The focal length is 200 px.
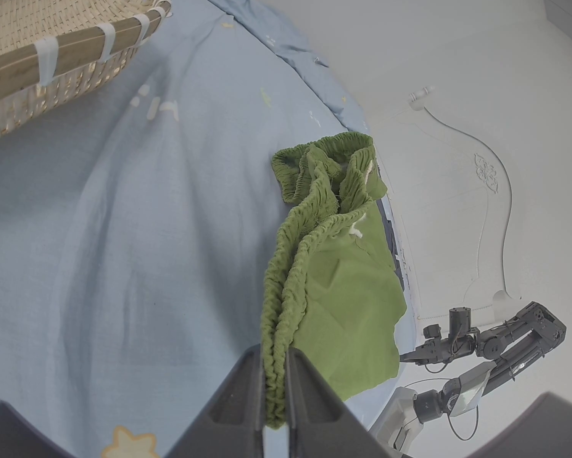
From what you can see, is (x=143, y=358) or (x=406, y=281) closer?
(x=143, y=358)

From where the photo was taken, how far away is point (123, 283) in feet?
0.285

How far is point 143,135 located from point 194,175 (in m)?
0.050

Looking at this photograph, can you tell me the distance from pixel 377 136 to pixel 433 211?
24.93 inches

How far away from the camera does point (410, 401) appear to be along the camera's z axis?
0.356 m

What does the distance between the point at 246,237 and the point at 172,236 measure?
0.221 ft

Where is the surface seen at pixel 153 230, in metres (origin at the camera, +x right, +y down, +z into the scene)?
(-0.084, 0.000, 0.110)

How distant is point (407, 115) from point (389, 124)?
0.140 meters

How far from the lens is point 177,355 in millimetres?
95

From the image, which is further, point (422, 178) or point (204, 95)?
point (422, 178)

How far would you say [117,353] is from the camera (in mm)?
71

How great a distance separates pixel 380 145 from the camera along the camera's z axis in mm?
1176

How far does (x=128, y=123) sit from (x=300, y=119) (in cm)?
34.6

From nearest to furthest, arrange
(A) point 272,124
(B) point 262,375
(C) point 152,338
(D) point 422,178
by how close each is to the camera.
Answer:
(B) point 262,375 < (C) point 152,338 < (A) point 272,124 < (D) point 422,178

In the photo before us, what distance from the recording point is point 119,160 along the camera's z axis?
0.330ft

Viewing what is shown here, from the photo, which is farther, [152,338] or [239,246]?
[239,246]

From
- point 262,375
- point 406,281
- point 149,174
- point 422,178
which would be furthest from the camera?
point 422,178

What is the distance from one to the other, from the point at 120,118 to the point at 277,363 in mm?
183

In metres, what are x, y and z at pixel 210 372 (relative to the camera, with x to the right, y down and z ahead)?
(-0.050, 0.095, 0.105)

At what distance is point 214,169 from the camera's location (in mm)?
166

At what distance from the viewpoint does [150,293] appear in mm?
97

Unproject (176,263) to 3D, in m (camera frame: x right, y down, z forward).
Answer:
(-0.071, 0.022, 0.116)

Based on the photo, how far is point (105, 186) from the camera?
0.297 feet
